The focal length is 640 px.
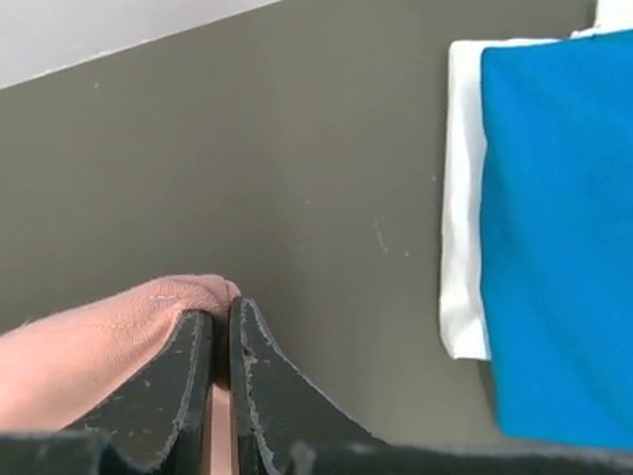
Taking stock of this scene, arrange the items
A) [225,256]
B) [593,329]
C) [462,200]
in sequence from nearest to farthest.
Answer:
[593,329]
[462,200]
[225,256]

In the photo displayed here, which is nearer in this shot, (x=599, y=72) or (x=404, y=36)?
(x=599, y=72)

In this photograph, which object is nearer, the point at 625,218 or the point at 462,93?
the point at 625,218

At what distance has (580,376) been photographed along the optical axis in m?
0.314

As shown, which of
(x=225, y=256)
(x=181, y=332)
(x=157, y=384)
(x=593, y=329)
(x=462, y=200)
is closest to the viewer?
(x=157, y=384)

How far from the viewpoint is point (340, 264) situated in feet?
1.263

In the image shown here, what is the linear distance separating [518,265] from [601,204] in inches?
1.84

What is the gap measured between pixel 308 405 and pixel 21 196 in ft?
1.347

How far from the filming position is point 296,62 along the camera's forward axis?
1.385ft

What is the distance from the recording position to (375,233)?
0.386 m

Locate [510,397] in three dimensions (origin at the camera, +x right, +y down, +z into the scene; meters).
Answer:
(0.095, 0.079, 0.330)

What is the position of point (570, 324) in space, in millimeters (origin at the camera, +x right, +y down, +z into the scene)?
(117, 40, 311)

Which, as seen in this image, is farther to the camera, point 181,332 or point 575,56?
point 575,56

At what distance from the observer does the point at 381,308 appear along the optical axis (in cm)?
37.5

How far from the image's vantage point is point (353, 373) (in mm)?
369

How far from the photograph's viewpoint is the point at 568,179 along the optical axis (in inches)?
12.43

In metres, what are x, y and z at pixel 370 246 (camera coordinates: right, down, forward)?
(0.031, 0.005, 0.385)

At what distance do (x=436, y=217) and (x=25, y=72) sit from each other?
31.4cm

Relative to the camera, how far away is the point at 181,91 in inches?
17.02

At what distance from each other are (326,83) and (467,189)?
120 mm

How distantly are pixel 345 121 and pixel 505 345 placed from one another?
16.7cm

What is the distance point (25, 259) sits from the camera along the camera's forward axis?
1.389 feet

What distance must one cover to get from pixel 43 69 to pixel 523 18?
0.331 metres
